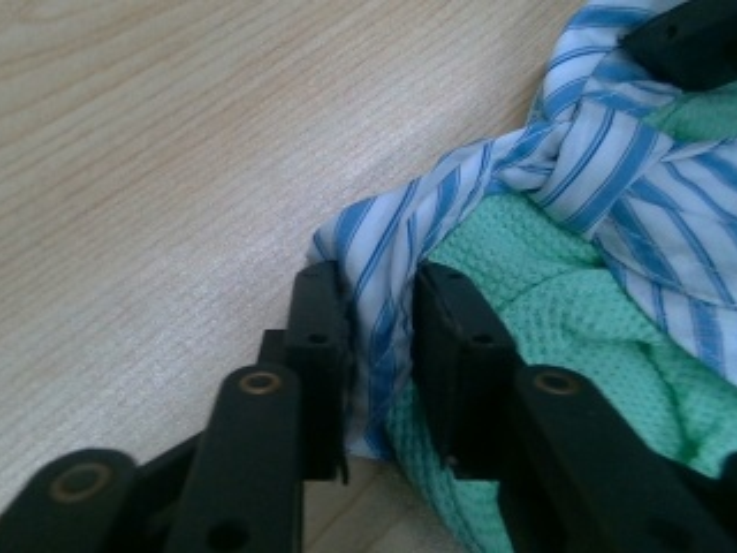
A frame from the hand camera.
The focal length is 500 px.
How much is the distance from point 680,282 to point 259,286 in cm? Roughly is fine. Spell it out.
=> Nine centimetres
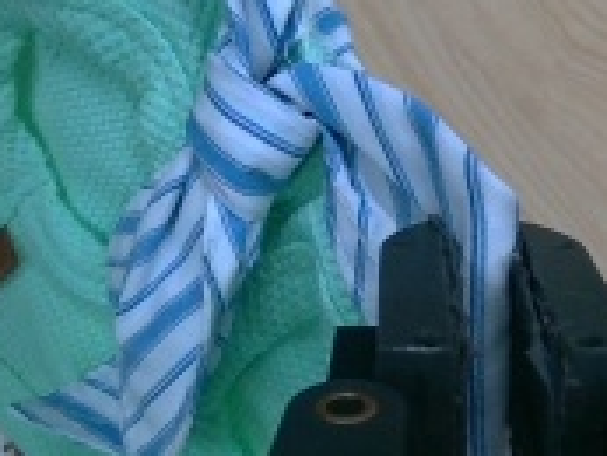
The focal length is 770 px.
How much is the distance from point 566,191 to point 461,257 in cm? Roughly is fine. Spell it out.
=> Sixteen centimetres
